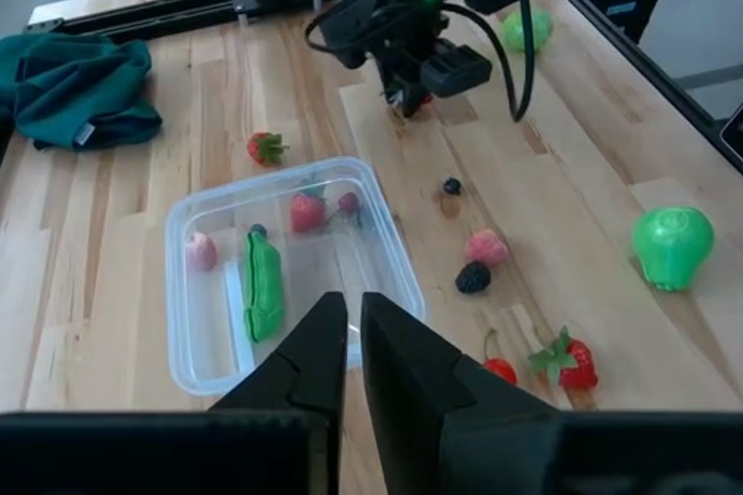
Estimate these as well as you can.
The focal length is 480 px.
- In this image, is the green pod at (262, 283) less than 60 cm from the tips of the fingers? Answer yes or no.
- yes
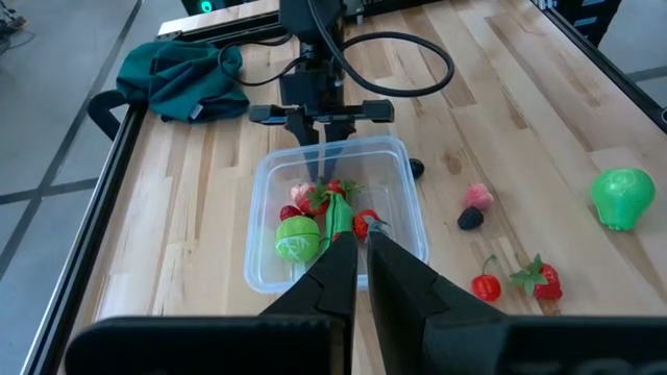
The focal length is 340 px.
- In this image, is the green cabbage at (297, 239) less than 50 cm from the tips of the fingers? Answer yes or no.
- yes
